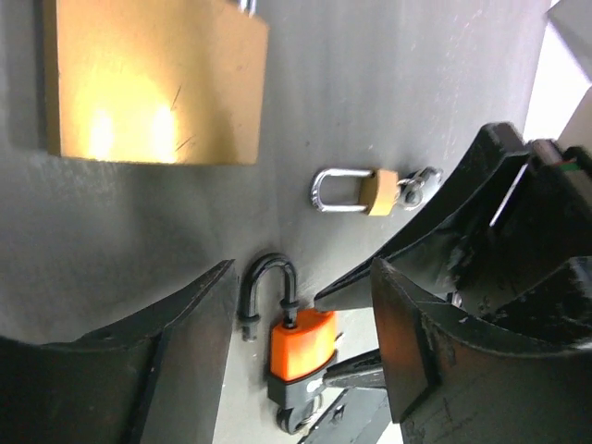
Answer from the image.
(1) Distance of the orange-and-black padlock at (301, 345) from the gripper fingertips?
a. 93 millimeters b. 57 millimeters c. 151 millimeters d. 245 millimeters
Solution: b
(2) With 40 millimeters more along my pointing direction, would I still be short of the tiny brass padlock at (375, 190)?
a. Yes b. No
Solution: a
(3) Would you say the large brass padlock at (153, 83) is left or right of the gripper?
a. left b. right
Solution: a
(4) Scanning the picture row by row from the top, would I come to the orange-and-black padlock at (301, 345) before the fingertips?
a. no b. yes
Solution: a
